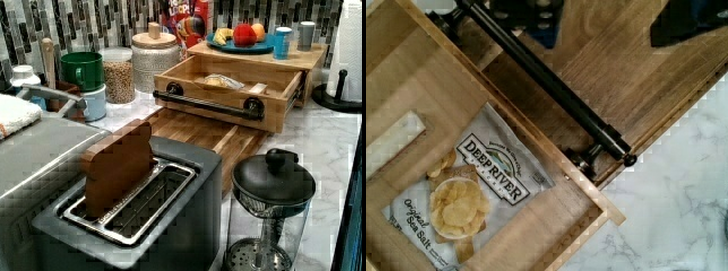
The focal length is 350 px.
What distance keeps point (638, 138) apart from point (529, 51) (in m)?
0.180

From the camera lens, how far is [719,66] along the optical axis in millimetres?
453

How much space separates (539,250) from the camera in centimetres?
43.6

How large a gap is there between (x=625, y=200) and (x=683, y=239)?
0.084 metres

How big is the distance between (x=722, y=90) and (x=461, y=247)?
1.250ft

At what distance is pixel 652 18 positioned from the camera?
1.518ft

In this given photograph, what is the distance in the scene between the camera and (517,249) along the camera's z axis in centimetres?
43.8

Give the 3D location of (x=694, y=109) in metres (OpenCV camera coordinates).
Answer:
(0.192, -0.035, 0.462)

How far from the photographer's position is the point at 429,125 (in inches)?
17.74

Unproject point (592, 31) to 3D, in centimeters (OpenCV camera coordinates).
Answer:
(6.1, -13.8, 46.8)

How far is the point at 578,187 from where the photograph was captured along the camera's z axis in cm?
43.7

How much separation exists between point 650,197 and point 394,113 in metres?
0.352

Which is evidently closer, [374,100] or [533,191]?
[533,191]

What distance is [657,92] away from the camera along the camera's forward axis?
1.499 ft

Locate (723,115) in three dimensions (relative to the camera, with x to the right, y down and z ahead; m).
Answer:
(0.228, -0.026, 0.459)

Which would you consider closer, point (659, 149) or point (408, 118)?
point (408, 118)

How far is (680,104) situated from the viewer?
454mm

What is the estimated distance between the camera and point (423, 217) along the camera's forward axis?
41.0cm

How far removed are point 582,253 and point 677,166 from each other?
0.546 feet

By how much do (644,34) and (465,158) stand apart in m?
0.282

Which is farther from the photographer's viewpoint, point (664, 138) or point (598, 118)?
point (664, 138)
